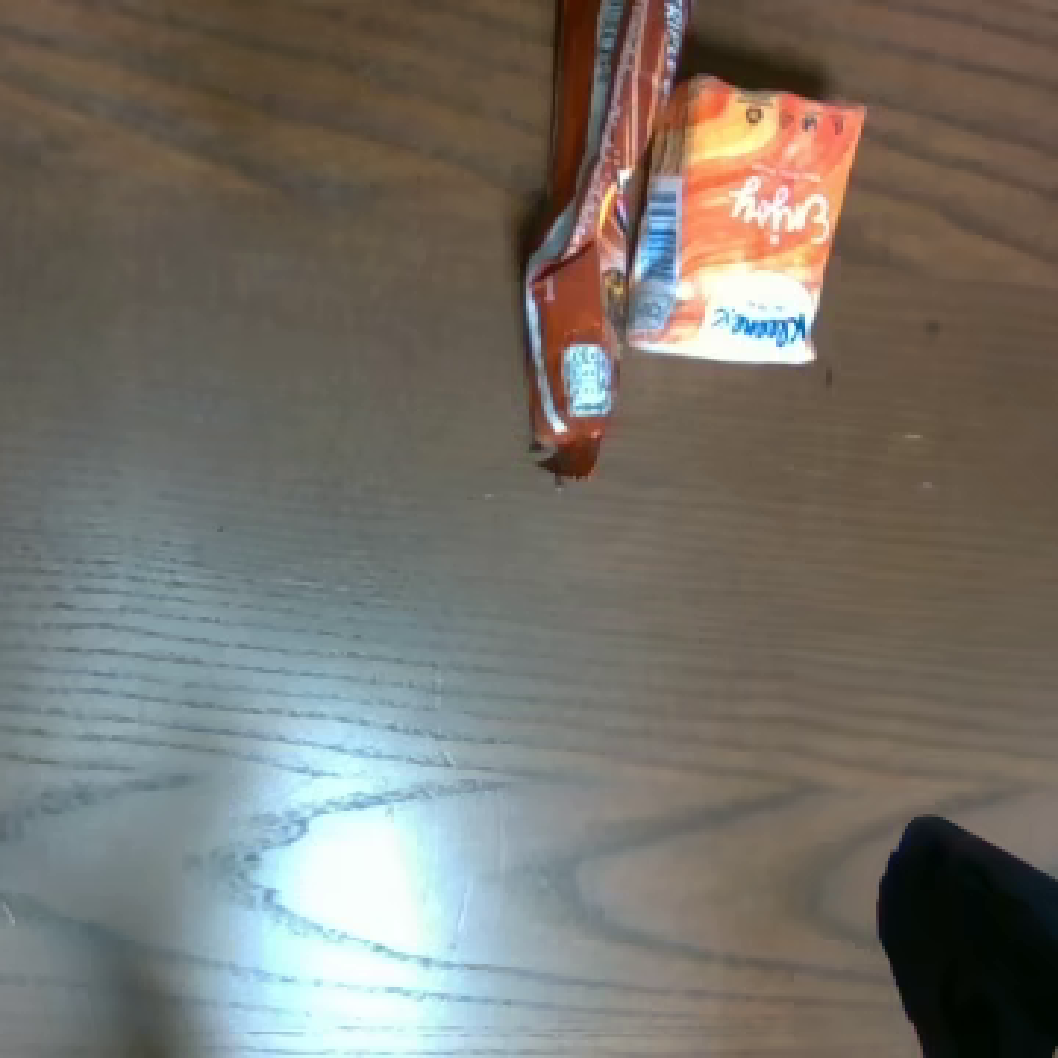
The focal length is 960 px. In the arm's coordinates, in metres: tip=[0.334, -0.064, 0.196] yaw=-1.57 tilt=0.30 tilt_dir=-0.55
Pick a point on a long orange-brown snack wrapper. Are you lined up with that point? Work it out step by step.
Long orange-brown snack wrapper: pixel (583, 357)
Where the gripper would land: (314, 507)
Gap right in the image: about 0.069 m
Gap up in the image: about 0.048 m
Image right, in the arm's axes = (cos(yaw), sin(yaw)) = (cos(-1.57), sin(-1.57)) = (0.001, -1.000)
Image up, in the arm's axes = (-sin(yaw), cos(yaw)) = (1.000, 0.001)
Move = gap right * image right + gap up * image up = 0.069 * (0.001, -1.000) + 0.048 * (1.000, 0.001) = (0.048, -0.069) m
Target = tip + move = (0.334, -0.064) + (0.048, -0.069) = (0.382, -0.133) m
Length of the move = sqrt(0.048^2 + (-0.069)^2) = 0.084 m
Lined up (within 0.02 m)? 0.084 >= 0.02, so no
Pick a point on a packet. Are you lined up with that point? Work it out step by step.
Packet: pixel (753, 151)
Where the gripper would land: (314, 507)
Gap right in the image: about 0.116 m
Gap up in the image: about 0.103 m
Image right, in the arm's axes = (cos(yaw), sin(yaw)) = (cos(-1.57), sin(-1.57)) = (0.001, -1.000)
Image up, in the arm's axes = (-sin(yaw), cos(yaw)) = (1.000, 0.001)
Move = gap right * image right + gap up * image up = 0.116 * (0.001, -1.000) + 0.103 * (1.000, 0.001) = (0.103, -0.116) m
Target = tip + move = (0.334, -0.064) + (0.103, -0.116) = (0.437, -0.180) m
Length of the move = sqrt(0.103^2 + (-0.116)^2) = 0.155 m
Lined up (within 0.02 m)? 0.155 >= 0.02, so no
